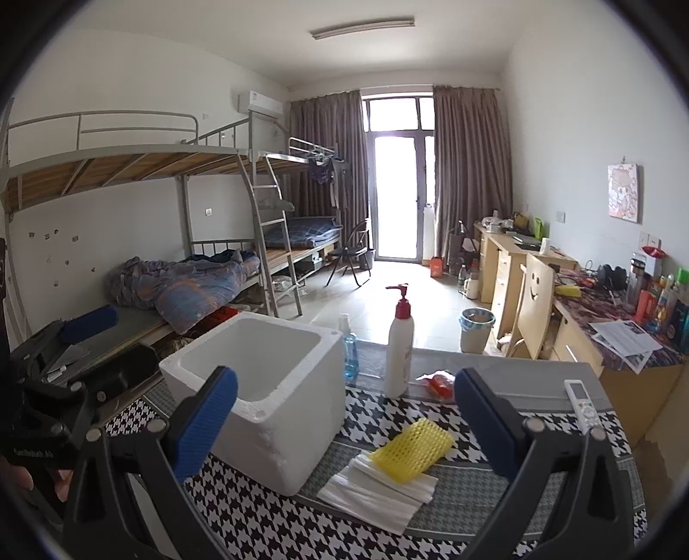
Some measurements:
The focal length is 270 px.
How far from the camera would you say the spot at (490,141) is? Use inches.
109.9 in
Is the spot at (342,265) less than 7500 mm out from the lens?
Yes
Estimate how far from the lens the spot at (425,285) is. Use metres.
3.071 m
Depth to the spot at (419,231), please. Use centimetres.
381.2 cm
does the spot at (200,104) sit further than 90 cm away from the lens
Yes
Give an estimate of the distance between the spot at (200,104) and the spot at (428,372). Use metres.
3.332 m
